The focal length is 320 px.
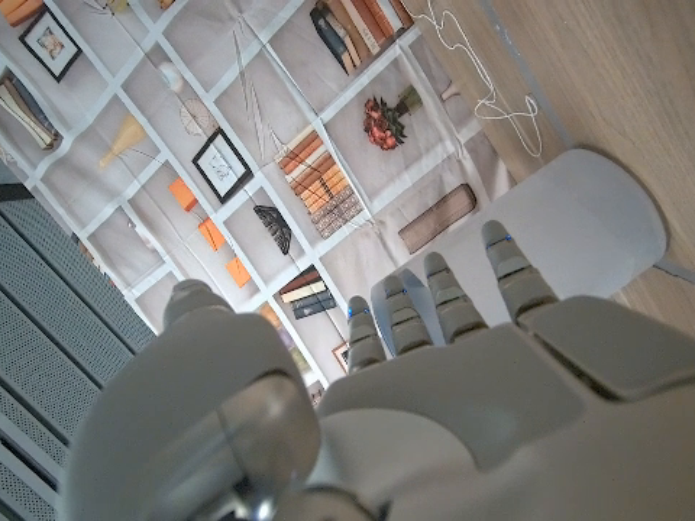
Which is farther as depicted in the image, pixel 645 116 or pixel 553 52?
pixel 553 52

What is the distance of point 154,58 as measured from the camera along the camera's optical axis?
2.202 feet

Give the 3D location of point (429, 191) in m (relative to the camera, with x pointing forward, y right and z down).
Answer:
(0.620, 0.160, -0.122)

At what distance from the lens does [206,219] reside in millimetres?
725

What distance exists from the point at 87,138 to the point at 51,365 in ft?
3.045

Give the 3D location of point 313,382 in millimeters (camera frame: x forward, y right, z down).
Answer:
(761, -79, 267)

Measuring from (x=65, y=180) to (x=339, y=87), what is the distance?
0.663 metres

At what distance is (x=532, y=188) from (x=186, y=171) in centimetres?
66.9

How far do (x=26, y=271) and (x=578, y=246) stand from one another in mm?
1836

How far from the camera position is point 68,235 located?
0.804m

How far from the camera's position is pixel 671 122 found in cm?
20.1

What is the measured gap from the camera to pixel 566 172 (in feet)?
0.994

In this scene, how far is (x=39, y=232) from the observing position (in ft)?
4.897

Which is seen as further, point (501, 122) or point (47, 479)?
point (47, 479)

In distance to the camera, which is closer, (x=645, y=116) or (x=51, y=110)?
(x=645, y=116)

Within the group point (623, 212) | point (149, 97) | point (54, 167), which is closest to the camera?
point (623, 212)

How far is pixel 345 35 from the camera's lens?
0.590 metres

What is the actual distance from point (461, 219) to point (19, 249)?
1736 mm

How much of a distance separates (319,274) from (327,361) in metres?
0.191

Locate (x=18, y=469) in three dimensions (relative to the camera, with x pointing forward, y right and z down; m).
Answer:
(1.014, -0.997, 0.585)

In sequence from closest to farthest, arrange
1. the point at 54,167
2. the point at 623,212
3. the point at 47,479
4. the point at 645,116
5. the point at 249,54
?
the point at 645,116 < the point at 623,212 < the point at 249,54 < the point at 54,167 < the point at 47,479

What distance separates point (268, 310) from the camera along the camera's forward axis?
2.441 feet

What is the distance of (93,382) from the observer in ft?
4.245
